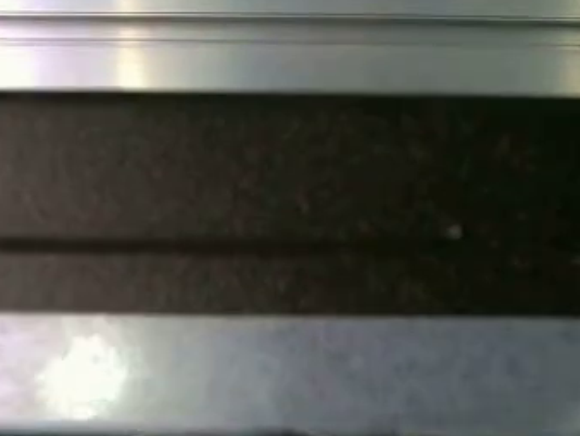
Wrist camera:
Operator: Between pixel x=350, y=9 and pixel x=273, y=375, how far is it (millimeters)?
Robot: ~195 mm.
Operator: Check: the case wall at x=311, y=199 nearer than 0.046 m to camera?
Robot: Yep.
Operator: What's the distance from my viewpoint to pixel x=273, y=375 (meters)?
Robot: ~0.037 m.
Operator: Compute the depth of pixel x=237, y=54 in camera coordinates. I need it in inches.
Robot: ~8.8 in.
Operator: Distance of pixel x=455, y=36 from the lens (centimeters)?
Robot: ~21.8 cm.
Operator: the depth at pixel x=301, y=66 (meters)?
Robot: ~0.222 m.
